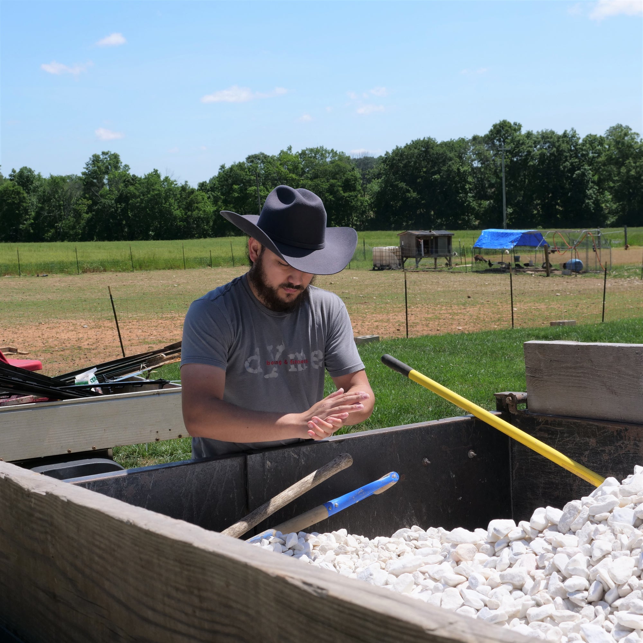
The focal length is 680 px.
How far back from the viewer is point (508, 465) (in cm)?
303

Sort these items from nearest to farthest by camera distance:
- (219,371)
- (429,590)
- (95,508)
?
1. (95,508)
2. (429,590)
3. (219,371)

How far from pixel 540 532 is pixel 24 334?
614 inches

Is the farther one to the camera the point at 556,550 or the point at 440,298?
the point at 440,298

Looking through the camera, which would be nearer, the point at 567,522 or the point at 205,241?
the point at 567,522

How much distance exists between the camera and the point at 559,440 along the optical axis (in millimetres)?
2947

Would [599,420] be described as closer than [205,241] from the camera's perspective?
Yes

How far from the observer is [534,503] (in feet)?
9.70

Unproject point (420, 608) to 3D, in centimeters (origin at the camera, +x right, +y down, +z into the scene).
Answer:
(12, 34, 81)

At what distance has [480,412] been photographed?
2.70 m

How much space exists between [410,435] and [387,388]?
15.8 ft

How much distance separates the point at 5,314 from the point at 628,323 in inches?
663

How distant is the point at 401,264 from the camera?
40094 millimetres

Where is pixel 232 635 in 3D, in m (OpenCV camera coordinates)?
(-0.13, 0.46, 1.01)

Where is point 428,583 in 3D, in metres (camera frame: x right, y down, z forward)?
(0.32, 0.79, 2.07)

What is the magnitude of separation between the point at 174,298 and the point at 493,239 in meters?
19.1

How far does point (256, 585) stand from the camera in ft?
3.13

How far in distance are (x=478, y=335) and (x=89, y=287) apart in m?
22.7

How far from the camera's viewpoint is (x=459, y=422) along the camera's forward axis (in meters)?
2.86

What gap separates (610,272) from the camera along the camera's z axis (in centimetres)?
3175

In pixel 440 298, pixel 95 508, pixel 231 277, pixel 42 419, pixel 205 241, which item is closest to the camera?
pixel 95 508

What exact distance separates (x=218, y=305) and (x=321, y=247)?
19.0 inches

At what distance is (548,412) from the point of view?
300 centimetres
